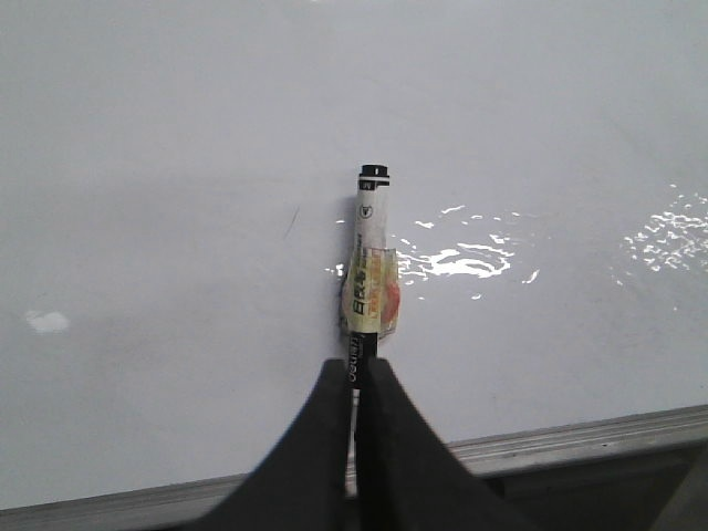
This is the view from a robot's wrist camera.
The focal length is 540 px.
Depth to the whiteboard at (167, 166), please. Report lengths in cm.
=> About 27.1 cm from the camera.
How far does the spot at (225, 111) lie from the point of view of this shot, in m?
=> The camera is 0.274 m from the spot at (225, 111).
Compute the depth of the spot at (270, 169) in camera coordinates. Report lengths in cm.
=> Estimated at 27.7 cm.
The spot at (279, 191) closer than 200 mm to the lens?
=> no
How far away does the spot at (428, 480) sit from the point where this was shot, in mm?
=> I'd estimate 71 mm.
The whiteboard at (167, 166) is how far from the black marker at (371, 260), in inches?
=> Approximately 4.4 in.
